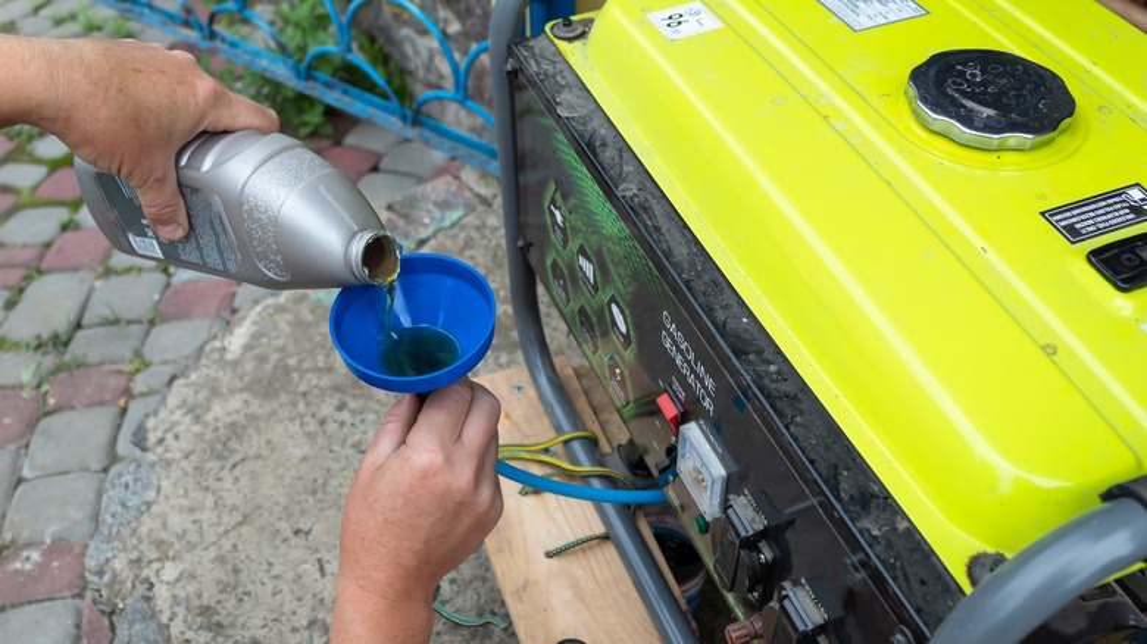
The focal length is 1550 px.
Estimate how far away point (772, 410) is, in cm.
81.8
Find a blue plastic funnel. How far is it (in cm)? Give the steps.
Pixel: (418, 312)
Opposite edges: (336, 347), (493, 296)
Span in pixels = √((493 - 336)² + (347 - 296)²) = 165 px
Actual span ≈ 10.0 cm
Depth = focal length · actual span / span in pixels = 1550 · 10.0 / 165 = 93.9 cm
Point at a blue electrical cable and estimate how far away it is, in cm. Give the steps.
Pixel: (581, 488)
Opposite edges: (499, 474), (666, 502)
Span in pixels = √((666 - 499)² + (502 - 474)²) = 169 px
Actual span ≈ 11.1 cm
Depth = focal length · actual span / span in pixels = 1550 · 11.1 / 169 = 101.8 cm
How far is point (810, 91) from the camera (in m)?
0.899
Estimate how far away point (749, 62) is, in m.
0.926
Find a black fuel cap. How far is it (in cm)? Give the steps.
Pixel: (990, 99)
Opposite edges: (908, 86), (1074, 113)
Span in pixels = √((1074 - 908)² + (113 - 86)²) = 168 px
Actual span ≈ 9.3 cm
Depth = focal length · actual span / span in pixels = 1550 · 9.3 / 168 = 85.8 cm
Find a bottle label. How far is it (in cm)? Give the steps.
Pixel: (186, 250)
Opposite edges: (96, 183), (237, 253)
Span in pixels = √((237 - 96)² + (253 - 183)²) = 157 px
Actual span ≈ 10.5 cm
Depth = focal length · actual span / span in pixels = 1550 · 10.5 / 157 = 103.7 cm
